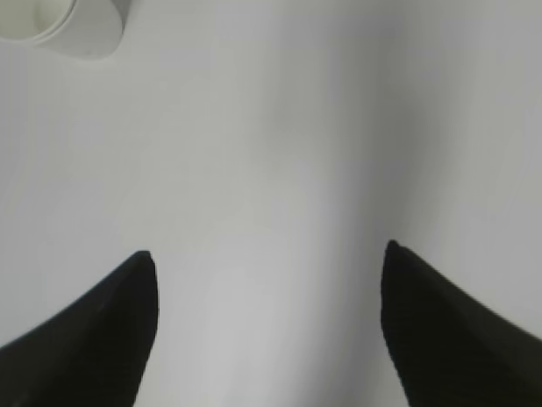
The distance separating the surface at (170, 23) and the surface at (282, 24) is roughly 8.7 cm.
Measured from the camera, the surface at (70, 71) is 33.8 cm away.
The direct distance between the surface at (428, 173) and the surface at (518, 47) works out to 11.3 cm.
